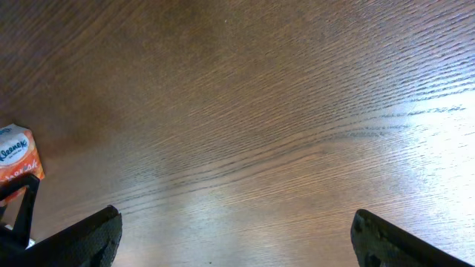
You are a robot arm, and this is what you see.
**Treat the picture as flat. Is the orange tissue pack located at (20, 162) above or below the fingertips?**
above

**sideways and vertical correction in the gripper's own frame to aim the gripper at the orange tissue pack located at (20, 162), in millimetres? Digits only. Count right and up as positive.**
-238, -68

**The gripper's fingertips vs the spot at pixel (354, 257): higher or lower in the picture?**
higher

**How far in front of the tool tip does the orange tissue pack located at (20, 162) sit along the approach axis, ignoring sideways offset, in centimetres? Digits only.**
15.2

